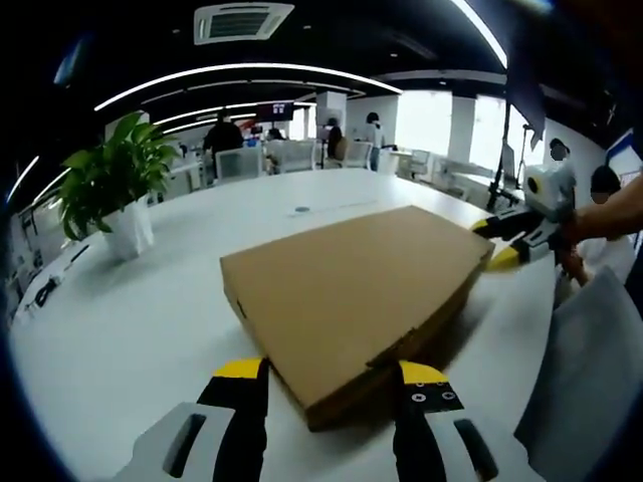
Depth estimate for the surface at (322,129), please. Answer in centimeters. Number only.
310.9
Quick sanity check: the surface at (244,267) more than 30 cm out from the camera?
no
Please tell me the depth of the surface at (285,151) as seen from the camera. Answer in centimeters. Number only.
224.9
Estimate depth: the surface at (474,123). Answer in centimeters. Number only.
290.2
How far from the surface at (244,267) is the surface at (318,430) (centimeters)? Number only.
14.9
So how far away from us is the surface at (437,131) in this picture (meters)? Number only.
3.649
